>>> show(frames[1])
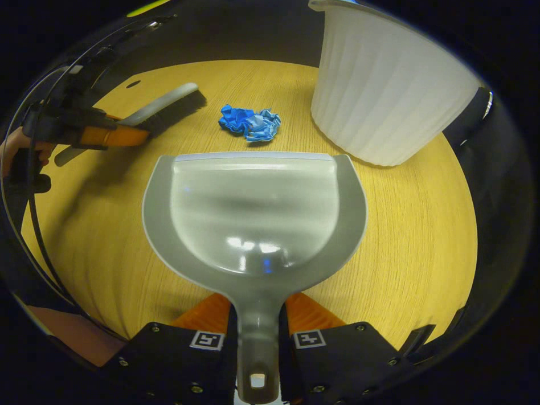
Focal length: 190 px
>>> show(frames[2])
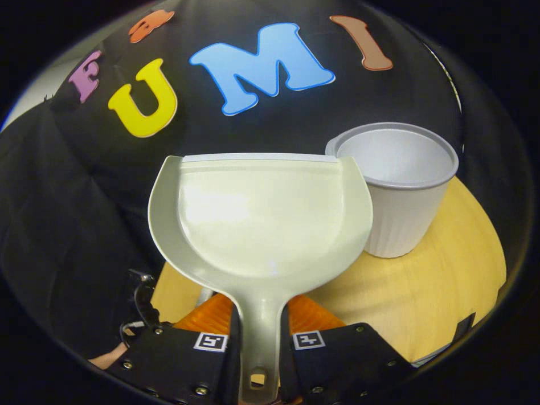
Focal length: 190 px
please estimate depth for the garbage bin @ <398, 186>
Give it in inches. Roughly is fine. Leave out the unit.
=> 8
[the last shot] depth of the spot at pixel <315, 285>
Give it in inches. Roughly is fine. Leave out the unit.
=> 4
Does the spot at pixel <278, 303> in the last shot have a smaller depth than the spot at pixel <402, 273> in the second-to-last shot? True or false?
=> true
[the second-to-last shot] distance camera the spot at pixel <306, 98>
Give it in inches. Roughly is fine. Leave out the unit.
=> 11
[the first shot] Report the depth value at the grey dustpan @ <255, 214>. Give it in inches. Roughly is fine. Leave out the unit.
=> 6
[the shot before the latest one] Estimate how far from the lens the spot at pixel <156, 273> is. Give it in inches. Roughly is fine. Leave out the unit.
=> 6
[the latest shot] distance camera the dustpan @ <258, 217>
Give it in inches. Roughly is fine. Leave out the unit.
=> 6
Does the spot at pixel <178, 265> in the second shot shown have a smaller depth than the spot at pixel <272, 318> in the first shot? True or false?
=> false
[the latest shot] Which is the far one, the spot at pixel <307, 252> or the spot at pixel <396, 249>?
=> spot at pixel <396, 249>
